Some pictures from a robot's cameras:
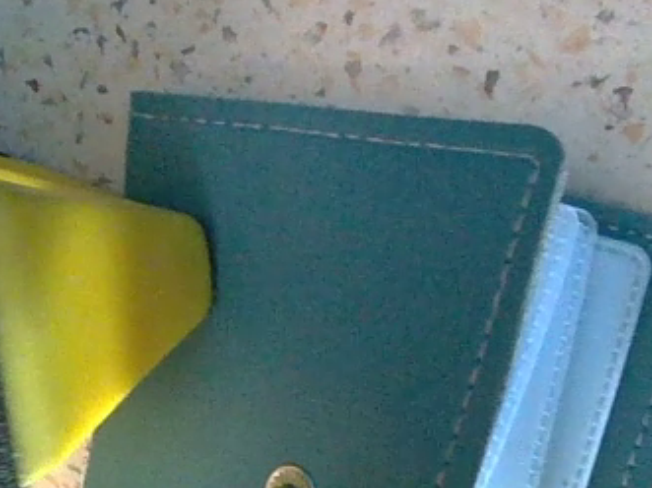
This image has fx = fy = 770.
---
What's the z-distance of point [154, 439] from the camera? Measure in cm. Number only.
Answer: 11.8
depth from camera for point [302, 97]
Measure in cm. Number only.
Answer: 11.7
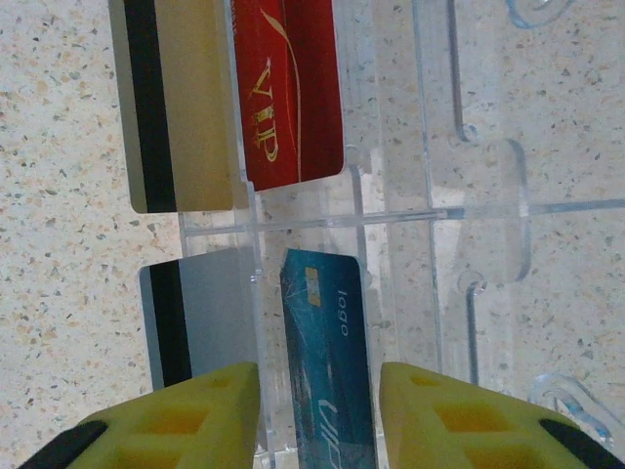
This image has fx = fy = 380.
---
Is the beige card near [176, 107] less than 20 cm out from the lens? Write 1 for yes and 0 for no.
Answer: 1
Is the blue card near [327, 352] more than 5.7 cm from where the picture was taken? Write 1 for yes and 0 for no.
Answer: 1
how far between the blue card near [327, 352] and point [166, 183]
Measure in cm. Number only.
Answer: 6.9
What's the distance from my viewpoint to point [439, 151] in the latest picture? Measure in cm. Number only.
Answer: 16.5
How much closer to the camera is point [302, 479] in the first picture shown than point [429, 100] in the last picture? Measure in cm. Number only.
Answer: 6.1
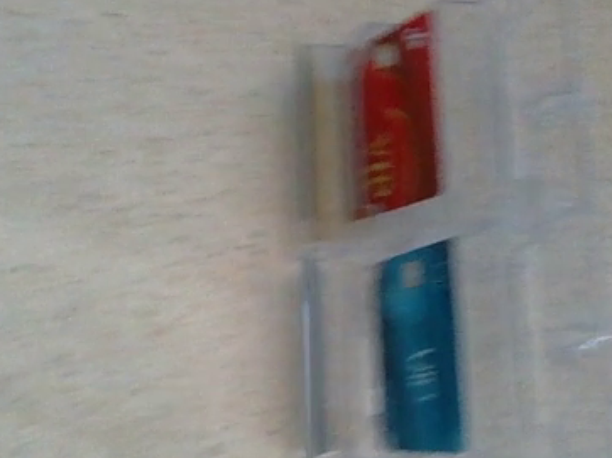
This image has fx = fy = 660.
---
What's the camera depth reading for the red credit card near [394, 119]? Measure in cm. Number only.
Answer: 29.6
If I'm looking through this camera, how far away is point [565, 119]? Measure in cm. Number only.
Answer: 38.4
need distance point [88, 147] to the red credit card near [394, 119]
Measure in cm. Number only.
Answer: 14.6
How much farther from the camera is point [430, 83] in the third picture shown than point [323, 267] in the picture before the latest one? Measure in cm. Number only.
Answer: 18.0
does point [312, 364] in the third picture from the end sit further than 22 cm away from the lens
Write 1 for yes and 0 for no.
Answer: 0
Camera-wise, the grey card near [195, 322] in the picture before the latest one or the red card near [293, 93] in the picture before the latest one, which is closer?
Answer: red card
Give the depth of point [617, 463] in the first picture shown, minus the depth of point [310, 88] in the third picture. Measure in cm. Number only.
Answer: -24.8
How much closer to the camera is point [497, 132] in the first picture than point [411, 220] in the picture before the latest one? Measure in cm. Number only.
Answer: 7.5
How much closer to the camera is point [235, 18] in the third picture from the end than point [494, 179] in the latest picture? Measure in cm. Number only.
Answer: 14.7
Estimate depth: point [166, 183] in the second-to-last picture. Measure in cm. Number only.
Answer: 11.5
